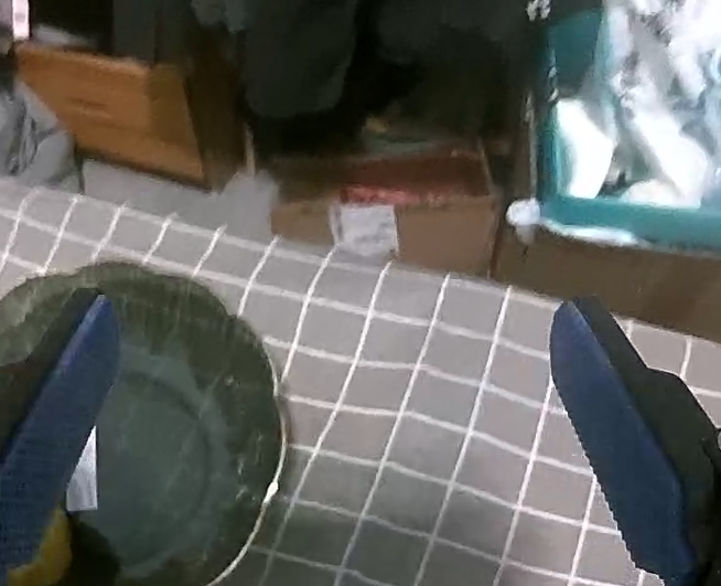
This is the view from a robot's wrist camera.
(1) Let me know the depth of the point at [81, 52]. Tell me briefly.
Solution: 90.7 cm or so.
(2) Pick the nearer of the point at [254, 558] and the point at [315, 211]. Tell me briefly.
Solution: Should be the point at [254, 558].
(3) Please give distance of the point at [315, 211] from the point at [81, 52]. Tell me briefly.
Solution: approx 45.7 cm
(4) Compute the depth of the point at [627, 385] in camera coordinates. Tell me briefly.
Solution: 9.2 cm or so.
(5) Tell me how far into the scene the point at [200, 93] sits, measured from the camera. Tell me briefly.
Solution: 87.6 cm or so.
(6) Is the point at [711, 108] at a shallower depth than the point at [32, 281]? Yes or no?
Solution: No
